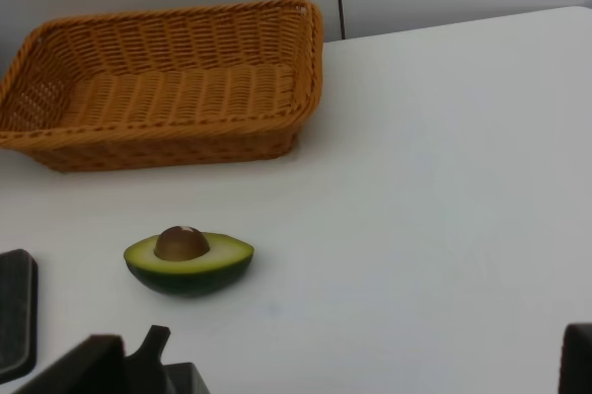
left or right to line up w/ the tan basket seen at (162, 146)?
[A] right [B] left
[B]
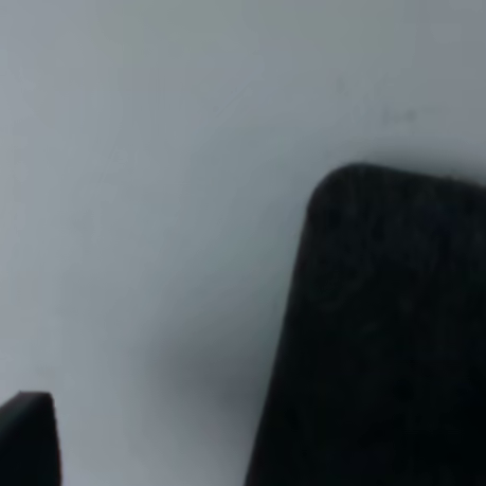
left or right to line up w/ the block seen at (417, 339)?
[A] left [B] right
[B]
